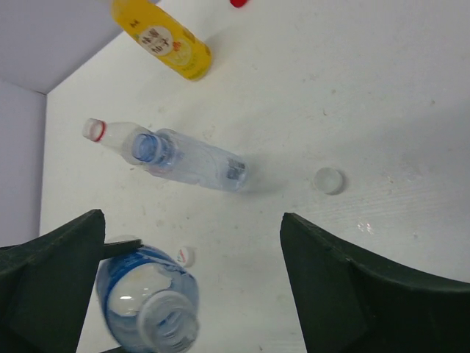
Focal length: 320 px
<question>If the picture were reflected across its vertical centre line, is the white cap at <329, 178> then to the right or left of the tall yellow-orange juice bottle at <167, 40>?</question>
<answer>Left</answer>
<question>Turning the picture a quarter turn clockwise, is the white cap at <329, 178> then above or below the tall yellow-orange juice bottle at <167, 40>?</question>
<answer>Below</answer>
